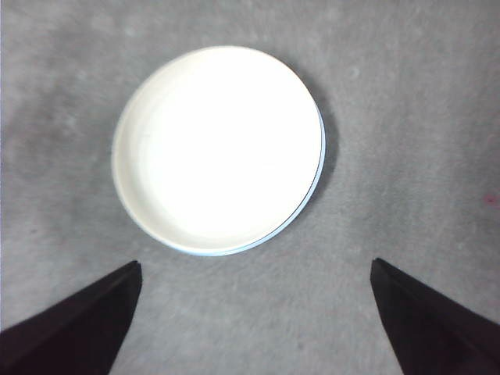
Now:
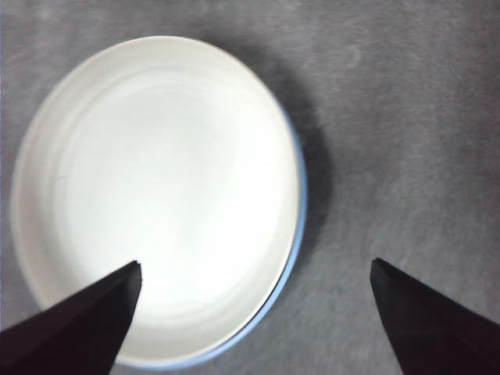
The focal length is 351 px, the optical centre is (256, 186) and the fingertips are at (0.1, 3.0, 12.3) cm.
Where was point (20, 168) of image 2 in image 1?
[120, 132]
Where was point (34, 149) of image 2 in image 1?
[130, 119]
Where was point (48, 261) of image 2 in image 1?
[135, 191]
